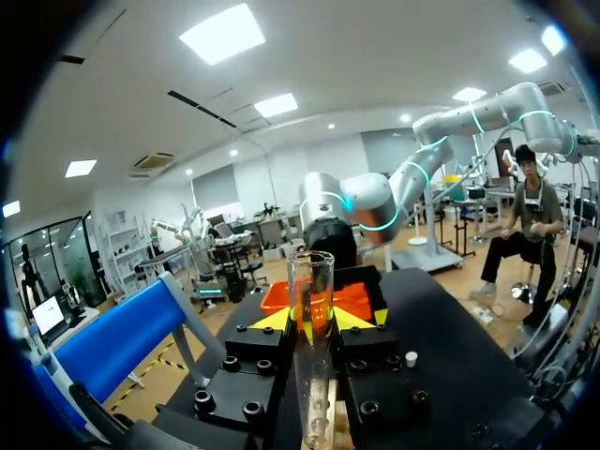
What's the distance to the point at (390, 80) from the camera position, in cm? 214.7
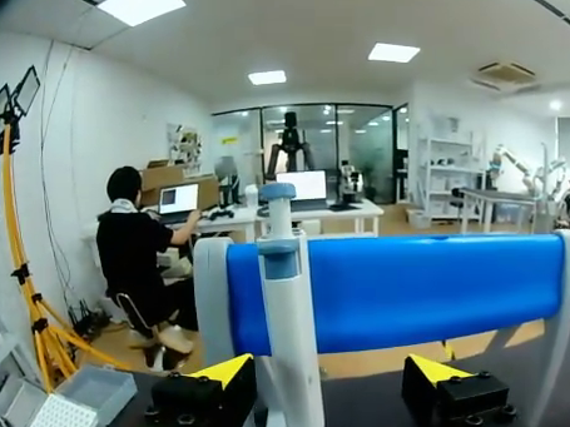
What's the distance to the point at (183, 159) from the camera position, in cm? 429.8
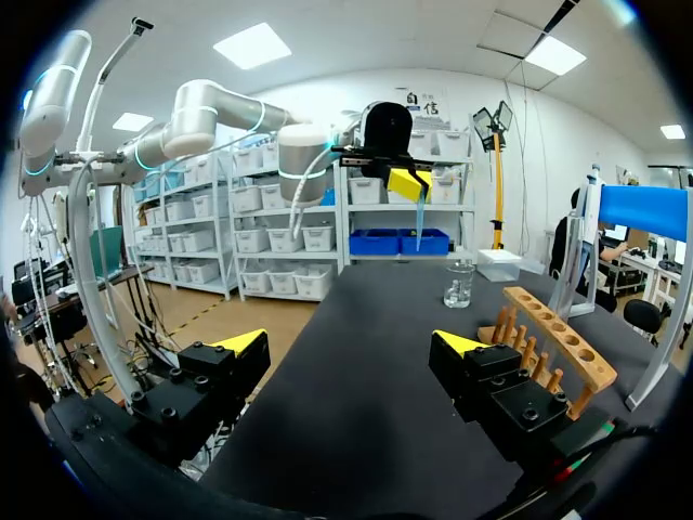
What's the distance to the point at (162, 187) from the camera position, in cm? 225.9
